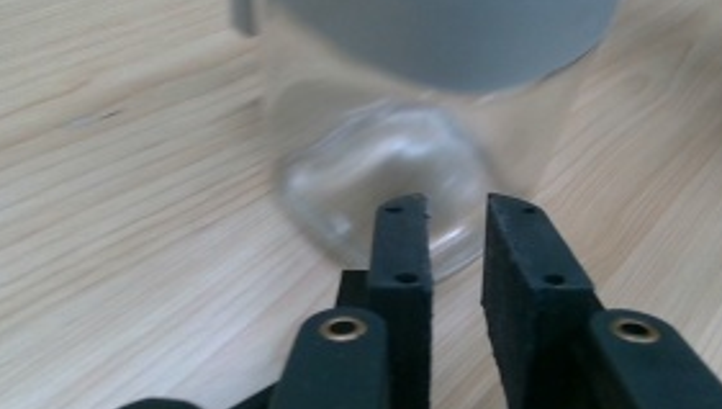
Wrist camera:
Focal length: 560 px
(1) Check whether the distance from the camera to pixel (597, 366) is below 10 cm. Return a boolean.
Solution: true
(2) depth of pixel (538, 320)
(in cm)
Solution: 7.4 cm
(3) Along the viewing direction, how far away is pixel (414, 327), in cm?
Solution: 7.9 cm
